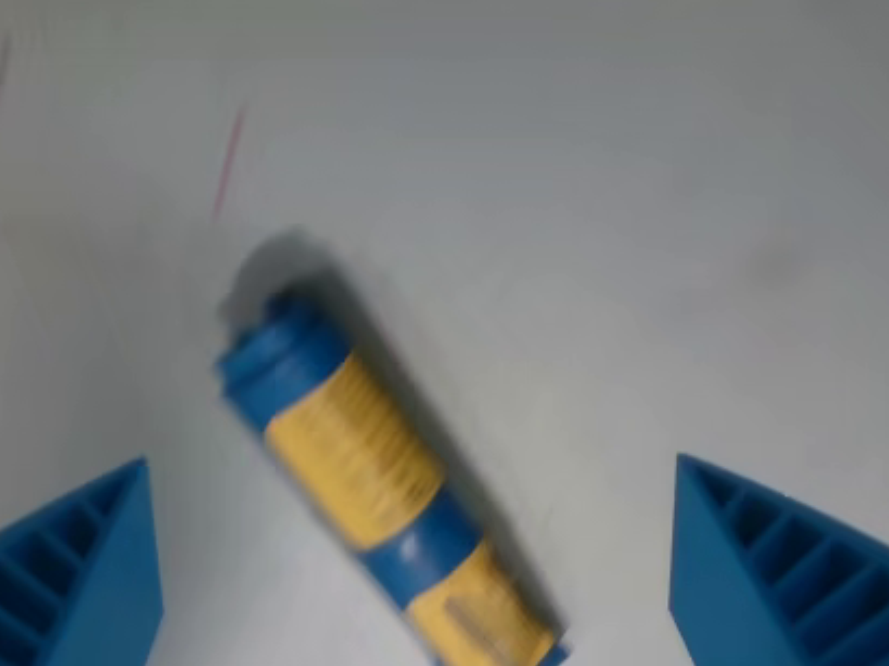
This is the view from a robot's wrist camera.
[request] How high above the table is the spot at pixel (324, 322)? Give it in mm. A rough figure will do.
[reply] 16
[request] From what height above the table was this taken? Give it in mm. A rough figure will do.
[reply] 376
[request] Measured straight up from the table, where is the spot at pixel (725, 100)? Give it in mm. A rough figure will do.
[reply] 0
